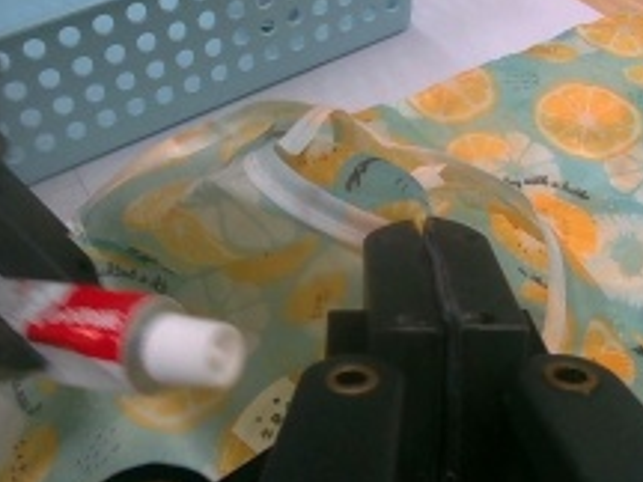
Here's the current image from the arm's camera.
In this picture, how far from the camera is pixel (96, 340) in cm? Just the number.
14.0
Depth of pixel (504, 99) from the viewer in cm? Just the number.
31.8
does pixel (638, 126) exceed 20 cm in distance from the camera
Yes
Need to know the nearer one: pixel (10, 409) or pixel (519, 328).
pixel (519, 328)
